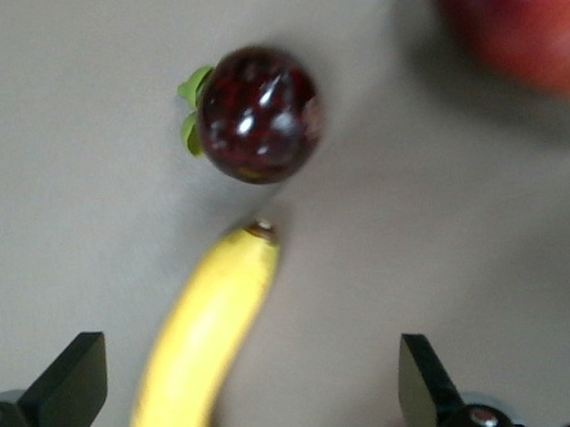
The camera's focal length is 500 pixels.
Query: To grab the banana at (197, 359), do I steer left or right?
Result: Left
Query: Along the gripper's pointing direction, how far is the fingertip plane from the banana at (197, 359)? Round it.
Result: 3 in
